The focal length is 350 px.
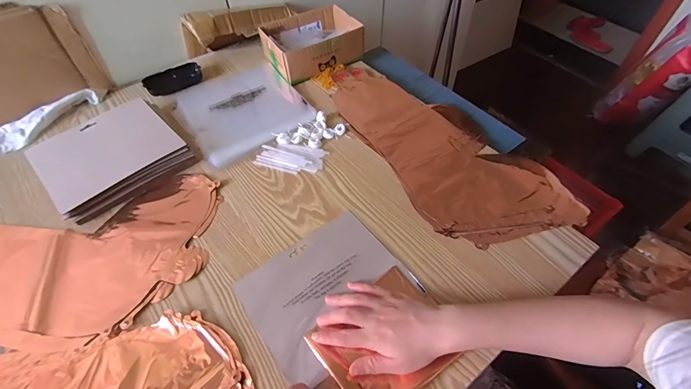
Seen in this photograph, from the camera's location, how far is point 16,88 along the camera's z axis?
2.125 ft

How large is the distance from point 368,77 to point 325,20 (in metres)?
0.195

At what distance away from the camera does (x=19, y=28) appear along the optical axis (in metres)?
0.587

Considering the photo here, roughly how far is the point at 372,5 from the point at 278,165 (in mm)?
773

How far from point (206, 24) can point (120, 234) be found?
0.471 m

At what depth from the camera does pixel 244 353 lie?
407 mm

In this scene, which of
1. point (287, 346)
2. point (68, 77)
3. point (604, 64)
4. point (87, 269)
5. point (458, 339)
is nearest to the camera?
point (458, 339)

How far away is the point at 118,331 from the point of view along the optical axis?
424 millimetres

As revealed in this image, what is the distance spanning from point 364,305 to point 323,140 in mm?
311

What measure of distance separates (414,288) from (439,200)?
14.5 cm

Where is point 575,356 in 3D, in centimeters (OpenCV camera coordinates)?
(24.2, 17.0, 37.0)

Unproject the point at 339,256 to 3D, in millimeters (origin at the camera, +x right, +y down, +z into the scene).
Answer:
(-8, 84, 476)

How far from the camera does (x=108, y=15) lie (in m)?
0.853

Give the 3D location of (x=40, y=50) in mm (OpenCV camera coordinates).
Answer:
(-543, -257, 625)

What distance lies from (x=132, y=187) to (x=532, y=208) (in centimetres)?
61.1

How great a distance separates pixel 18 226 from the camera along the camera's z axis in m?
0.526

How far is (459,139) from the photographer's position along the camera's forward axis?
610mm

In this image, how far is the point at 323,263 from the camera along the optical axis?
1.546ft

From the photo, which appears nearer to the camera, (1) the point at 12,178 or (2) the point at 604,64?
(1) the point at 12,178

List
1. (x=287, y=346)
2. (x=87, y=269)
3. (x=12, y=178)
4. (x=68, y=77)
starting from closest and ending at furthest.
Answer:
(x=287, y=346), (x=87, y=269), (x=12, y=178), (x=68, y=77)

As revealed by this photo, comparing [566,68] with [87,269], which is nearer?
[87,269]

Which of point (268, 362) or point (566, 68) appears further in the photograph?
point (566, 68)

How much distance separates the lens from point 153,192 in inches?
21.96
